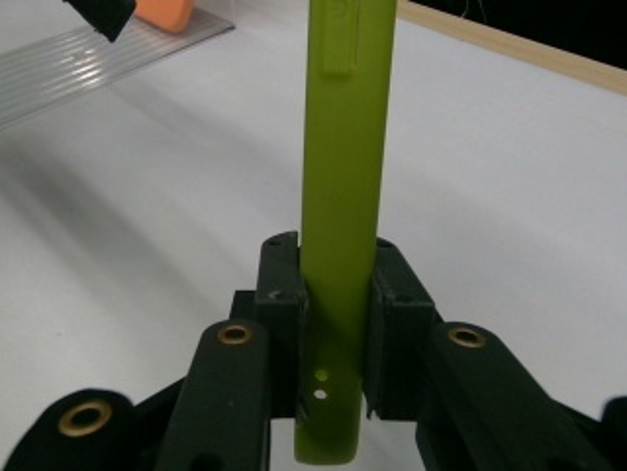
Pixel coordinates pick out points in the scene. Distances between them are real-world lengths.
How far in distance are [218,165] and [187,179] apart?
0.80 inches

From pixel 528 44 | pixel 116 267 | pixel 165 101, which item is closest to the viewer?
pixel 116 267

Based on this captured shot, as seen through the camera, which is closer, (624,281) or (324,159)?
(324,159)

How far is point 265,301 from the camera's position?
0.07 meters

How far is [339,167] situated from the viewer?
77 millimetres

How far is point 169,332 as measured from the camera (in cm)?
17.4

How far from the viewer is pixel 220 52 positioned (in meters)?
0.34

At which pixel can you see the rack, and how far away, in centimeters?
(65, 67), 31.1 centimeters

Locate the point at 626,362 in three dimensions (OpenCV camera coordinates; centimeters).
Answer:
(12.5, 5.1, 17.9)

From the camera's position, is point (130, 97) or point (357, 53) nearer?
point (357, 53)

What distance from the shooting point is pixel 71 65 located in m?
0.31

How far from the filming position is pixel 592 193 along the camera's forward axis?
0.809 feet

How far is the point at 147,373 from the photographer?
0.532 feet

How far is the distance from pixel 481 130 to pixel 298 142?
0.389 ft

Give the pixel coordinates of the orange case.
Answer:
(167, 10)

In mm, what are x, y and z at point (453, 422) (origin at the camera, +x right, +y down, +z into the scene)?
(20, 27, 63)

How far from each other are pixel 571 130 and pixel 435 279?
165 mm

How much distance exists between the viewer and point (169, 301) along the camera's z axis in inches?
7.24

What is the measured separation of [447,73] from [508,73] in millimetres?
48
